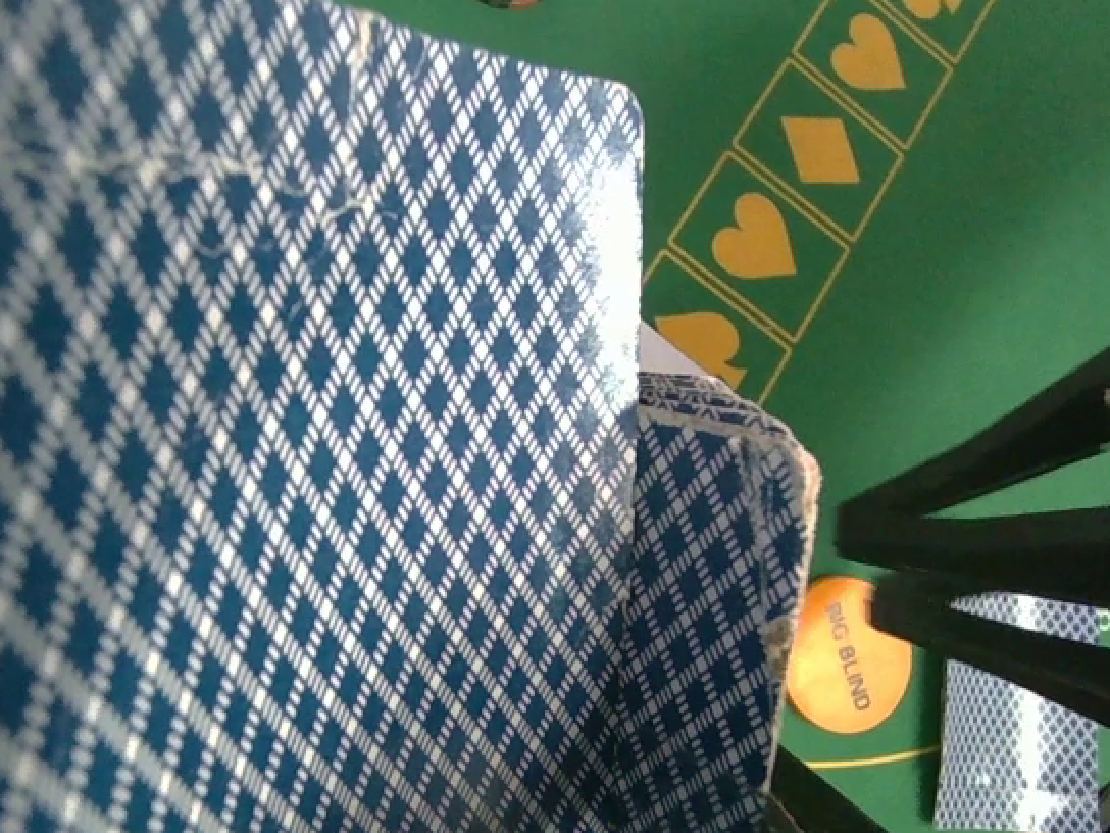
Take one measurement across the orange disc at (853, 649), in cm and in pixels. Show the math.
True size ≈ 4.8 cm
Edges: (837, 731), (867, 582)
Size in pixels = √((867 - 837)² + (731 - 582)²) = 152 px
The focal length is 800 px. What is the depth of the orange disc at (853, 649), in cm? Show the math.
Distance from the camera = focal length × true size / size in pixels = 800 × 4.8 / 152 = 25.3 cm
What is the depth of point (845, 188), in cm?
28.0
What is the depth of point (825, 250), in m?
0.27
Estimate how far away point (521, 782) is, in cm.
6.3
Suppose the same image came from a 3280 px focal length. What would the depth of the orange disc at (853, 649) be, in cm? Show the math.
Distance from the camera = focal length × true size / size in pixels = 3280 × 4.8 / 152 = 103.6 cm
